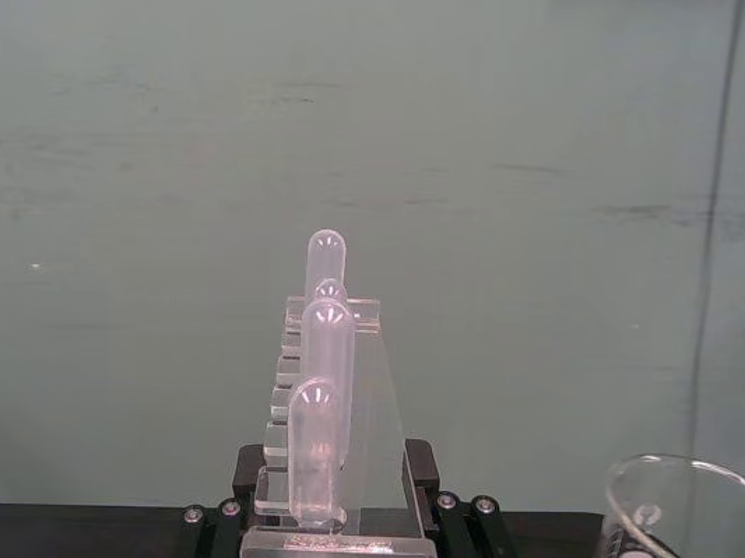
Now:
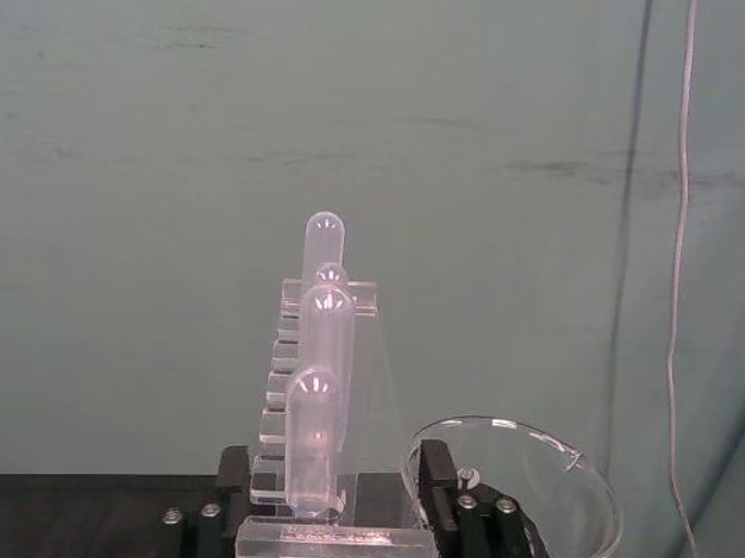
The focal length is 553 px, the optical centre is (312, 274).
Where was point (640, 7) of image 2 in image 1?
[723, 59]
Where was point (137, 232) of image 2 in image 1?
[234, 274]
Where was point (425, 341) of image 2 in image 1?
[506, 379]
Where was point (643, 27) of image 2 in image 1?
[726, 77]
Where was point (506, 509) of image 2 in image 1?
on the gripper
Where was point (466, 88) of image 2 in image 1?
[553, 137]
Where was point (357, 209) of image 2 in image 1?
[444, 251]
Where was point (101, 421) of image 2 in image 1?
[185, 457]
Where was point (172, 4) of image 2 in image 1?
[280, 63]
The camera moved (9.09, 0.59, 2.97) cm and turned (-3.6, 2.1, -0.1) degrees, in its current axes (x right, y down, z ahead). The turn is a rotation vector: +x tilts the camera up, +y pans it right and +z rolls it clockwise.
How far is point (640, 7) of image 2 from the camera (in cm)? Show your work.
In image 1: (723, 59)
Lens distortion: small
With the camera's turn undone = (723, 59) rotated by (3.6, -2.1, 0.1) degrees = (703, 25)
Disparity in x = 703 - 640 = 63 px
Pixels from centre = 703 - 312 = 391 px
Depth = (focal length · move right - pixels from centre · move ahead) / disparity = (553 · 9.09 - 391 · 2.97) / 63 = (5026.77 - 1161.27) / 63 = 3865.5 / 63 = 61.4 cm
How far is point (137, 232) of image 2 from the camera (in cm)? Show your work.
In image 1: (234, 274)
Lens distortion: small
With the camera's turn undone = (234, 274) rotated by (3.6, -2.1, 0.1) degrees = (213, 239)
Disparity in x = 213 - 137 = 76 px
Pixels from centre = 213 - 312 = -99 px
Depth = (focal length · move right - pixels from centre · move ahead) / disparity = (553 · 9.09 - (-99) · 2.97) / 76 = (5026.77 - (-294.03)) / 76 = 5320.8 / 76 = 70.0 cm
